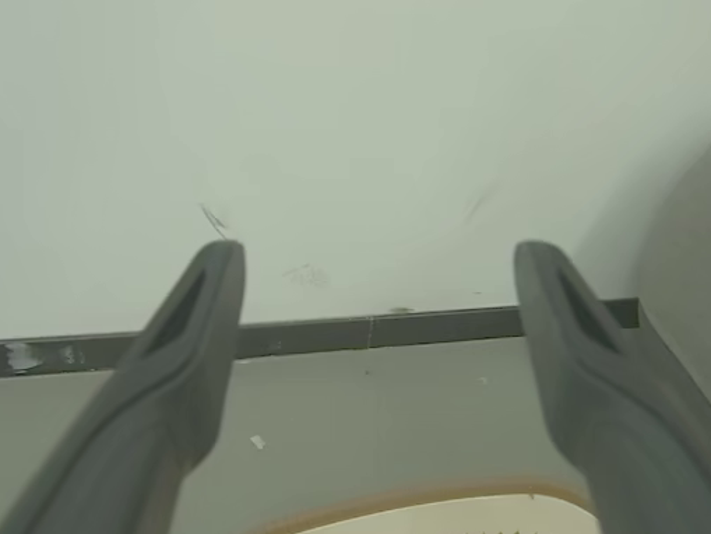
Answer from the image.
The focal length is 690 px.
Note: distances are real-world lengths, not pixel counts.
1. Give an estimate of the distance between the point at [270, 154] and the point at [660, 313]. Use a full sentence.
A string stretched from the point at [270, 154] to the point at [660, 313] would measure 38.5 cm.
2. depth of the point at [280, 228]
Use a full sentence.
The camera sees the point at [280, 228] at a depth of 63.3 cm.
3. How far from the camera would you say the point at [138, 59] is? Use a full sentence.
The camera sees the point at [138, 59] at a depth of 50.7 cm.
